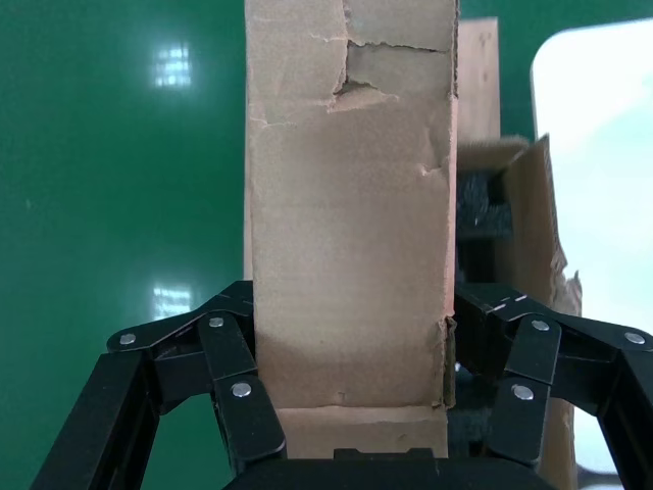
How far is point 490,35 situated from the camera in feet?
2.022

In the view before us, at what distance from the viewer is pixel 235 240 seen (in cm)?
65.4

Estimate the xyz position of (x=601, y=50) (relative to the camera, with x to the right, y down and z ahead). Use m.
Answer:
(0.366, -0.259, 0.591)

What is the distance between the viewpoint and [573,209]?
59.0 centimetres

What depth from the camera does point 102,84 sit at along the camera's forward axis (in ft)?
2.302

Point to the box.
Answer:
(350, 204)

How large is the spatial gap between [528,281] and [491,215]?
9.8 centimetres

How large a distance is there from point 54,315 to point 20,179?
23.1 cm

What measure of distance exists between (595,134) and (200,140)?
1.811 ft

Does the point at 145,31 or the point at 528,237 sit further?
the point at 145,31

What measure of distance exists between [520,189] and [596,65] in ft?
0.810

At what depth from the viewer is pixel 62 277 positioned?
0.699 meters

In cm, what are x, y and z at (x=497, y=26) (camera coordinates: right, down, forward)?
(23.8, -30.5, 61.8)

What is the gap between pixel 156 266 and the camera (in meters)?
0.674

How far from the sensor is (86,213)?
2.281 feet

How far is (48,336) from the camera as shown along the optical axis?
70.1cm

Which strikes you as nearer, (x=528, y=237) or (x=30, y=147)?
(x=528, y=237)
